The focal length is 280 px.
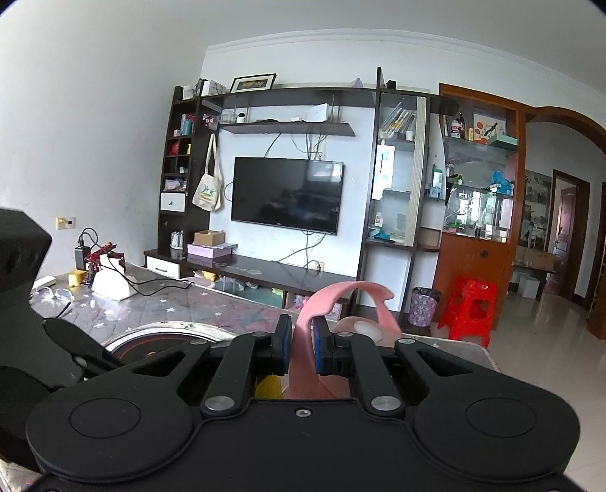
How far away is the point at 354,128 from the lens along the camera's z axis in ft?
7.55

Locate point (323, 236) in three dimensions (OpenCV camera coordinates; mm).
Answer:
(188, -132, 2544)

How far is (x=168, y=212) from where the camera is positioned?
262.8 centimetres

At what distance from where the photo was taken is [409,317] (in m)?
2.17

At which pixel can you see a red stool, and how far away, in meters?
[472,309], 1.916 meters

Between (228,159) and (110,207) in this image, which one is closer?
(110,207)

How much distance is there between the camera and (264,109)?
2.51 meters

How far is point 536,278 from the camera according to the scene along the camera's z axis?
10.656 feet

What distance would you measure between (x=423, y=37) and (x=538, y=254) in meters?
3.41

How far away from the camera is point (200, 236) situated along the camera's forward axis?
2618 mm

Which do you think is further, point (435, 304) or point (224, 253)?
point (224, 253)

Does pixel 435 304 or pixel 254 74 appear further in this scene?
pixel 254 74

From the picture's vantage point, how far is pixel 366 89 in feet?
6.15

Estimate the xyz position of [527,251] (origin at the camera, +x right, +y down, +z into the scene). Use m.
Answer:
(3.373, 0.002, 3.267)

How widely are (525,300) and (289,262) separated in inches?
134.31

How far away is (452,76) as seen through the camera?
197.3 cm

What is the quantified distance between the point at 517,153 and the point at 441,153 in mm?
808

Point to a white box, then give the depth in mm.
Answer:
(110, 282), 602 mm

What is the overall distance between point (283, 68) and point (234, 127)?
0.80 metres
